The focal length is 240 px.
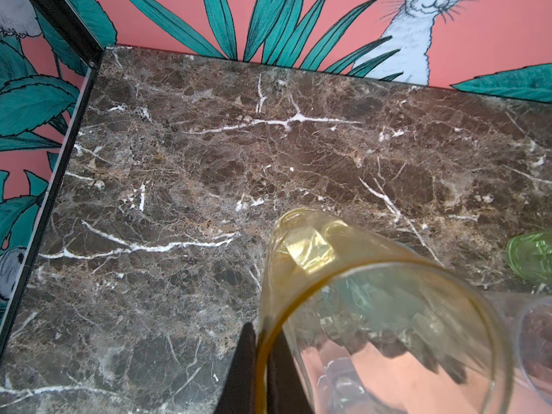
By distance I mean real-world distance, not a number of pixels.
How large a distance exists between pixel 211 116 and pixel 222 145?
5.3 cm

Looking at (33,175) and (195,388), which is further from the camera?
(33,175)

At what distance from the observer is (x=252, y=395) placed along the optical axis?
6.4 centimetres

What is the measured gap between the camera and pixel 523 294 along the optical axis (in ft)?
1.21

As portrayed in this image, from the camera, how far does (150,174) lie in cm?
36.8

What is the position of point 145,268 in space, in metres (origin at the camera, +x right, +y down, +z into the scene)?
(-0.189, 0.082, 0.343)

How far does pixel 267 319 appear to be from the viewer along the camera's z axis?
0.320 feet

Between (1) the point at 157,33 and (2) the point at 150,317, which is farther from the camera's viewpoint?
(1) the point at 157,33

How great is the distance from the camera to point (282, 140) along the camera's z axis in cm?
39.1

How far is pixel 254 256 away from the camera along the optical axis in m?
0.36

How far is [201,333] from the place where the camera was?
333 mm

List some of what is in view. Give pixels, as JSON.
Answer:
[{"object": "amber glass", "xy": [353, 286]}]

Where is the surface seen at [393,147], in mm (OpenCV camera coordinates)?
(186, -90, 399)

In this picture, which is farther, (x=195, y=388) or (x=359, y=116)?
(x=359, y=116)

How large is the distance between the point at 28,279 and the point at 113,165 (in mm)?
191

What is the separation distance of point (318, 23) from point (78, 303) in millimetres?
506

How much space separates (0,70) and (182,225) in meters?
0.31

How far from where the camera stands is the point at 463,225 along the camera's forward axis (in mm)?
382
